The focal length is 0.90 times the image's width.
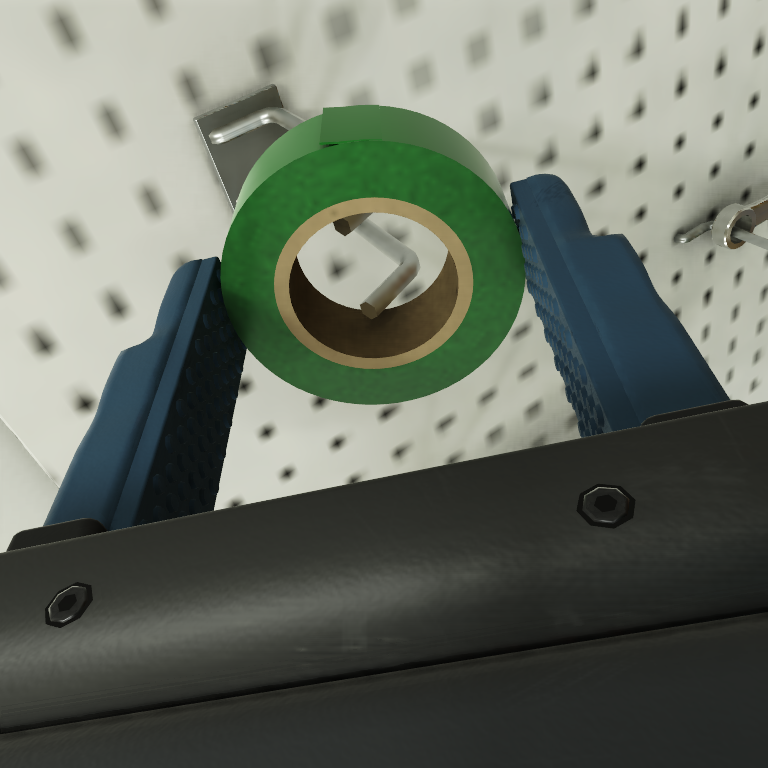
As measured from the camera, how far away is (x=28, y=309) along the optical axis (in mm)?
212

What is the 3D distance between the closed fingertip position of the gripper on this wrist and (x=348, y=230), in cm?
0.8

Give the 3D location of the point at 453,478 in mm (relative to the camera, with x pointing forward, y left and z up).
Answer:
(66, -7, -9)

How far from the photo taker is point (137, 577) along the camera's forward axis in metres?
0.067

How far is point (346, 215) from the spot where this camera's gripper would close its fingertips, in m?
0.019

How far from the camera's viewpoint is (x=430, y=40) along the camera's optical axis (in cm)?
23.8

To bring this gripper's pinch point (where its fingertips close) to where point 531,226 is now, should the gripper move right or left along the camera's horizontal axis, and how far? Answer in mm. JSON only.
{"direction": "right", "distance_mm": 29}

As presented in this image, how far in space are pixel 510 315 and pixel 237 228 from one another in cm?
5.9

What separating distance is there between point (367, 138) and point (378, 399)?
0.061 meters

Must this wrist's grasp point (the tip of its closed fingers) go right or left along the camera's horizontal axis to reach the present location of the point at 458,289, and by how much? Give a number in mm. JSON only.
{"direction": "right", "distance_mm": 18}

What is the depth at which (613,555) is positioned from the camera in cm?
5.6

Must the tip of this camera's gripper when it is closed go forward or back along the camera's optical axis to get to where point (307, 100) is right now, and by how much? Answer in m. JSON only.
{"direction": "forward", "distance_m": 0.075}

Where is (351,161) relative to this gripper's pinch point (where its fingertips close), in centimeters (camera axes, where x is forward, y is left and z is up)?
(-2.5, 0.3, 1.3)

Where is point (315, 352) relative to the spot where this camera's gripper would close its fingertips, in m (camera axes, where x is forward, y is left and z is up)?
(0.002, 0.012, -0.020)

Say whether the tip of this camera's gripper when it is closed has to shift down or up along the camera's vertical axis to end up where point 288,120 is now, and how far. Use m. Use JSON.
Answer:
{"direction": "up", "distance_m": 0.050}

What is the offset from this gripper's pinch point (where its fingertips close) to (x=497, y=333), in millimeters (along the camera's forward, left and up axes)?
(0, -27, -16)

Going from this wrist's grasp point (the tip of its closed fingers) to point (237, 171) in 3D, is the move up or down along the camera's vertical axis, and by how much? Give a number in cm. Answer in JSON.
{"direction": "up", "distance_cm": 4.1}

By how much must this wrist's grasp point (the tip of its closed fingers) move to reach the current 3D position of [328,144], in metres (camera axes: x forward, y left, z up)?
(-0.026, 0.007, 0.016)

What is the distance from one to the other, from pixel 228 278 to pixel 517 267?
5.8 centimetres

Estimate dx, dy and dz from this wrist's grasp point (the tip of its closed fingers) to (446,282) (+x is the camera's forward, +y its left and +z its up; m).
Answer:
(0.006, -0.017, -0.004)
